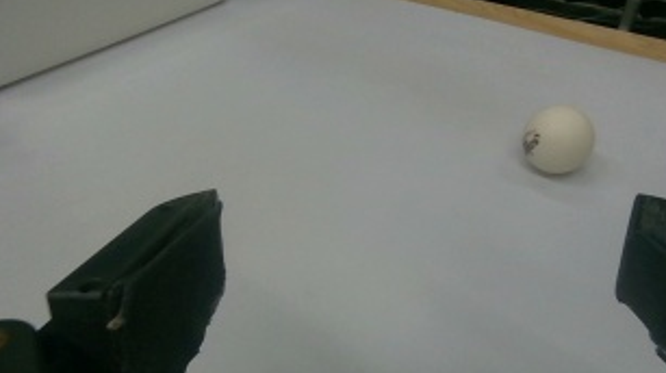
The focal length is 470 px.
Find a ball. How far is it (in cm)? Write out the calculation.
Pixel: (560, 137)
Endpoints: (523, 139), (593, 139)
Size in pixels = 593 - 523 = 70 px
Actual size: about 3.8 cm
Distance = focal length * actual size / size in pixels = 470 * 3.8 / 70 = 25.5 cm
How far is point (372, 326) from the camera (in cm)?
21.2
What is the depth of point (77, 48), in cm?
40.2
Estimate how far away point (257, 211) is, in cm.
26.8
